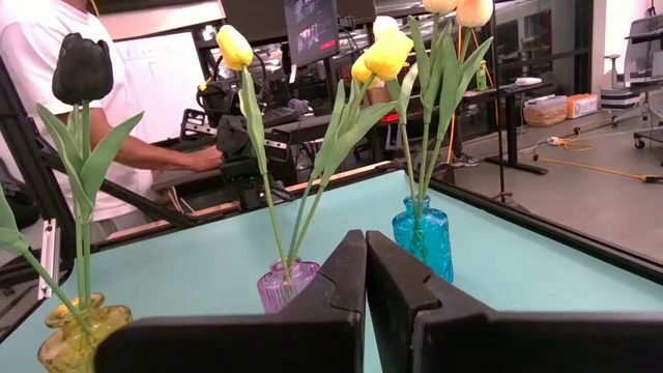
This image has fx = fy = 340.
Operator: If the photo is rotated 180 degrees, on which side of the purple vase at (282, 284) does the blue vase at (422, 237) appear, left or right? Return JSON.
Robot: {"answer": "left"}
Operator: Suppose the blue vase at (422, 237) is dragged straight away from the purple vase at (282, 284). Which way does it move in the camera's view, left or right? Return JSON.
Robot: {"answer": "right"}
